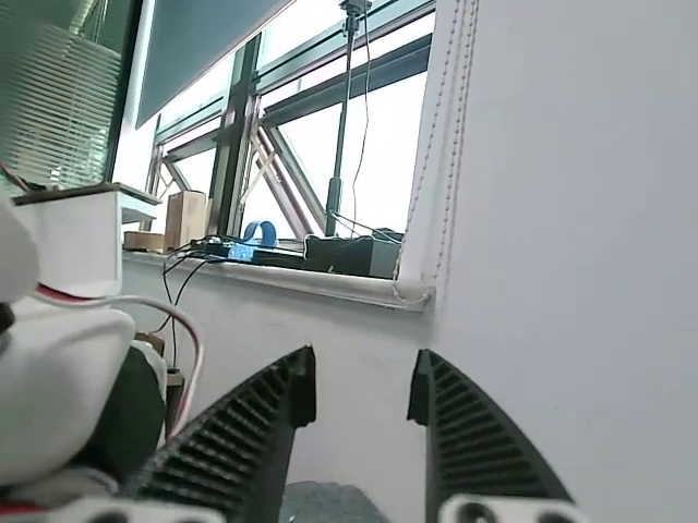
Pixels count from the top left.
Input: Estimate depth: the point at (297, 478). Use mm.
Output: It's roughly 698 millimetres from the lens.
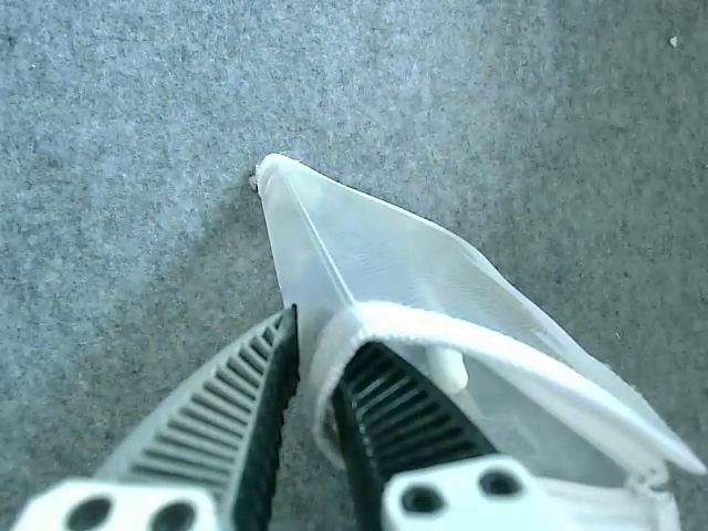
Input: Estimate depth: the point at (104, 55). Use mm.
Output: It's roughly 250 millimetres from the lens.
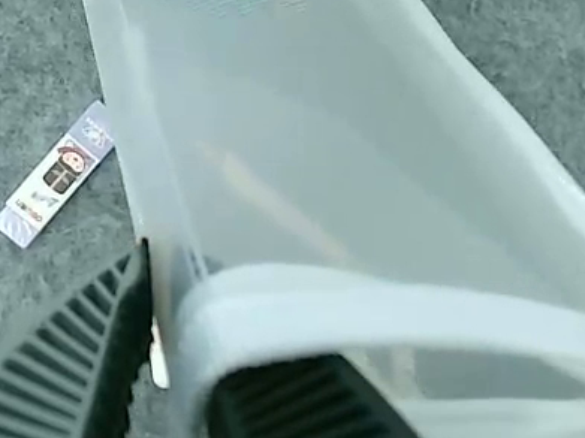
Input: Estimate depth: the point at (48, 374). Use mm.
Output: It's roughly 92 millimetres from the lens.
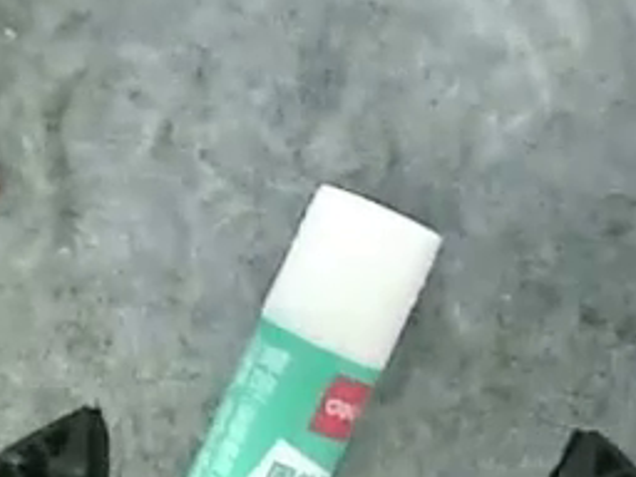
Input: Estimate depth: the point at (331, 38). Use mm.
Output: It's roughly 184 millimetres from the lens.
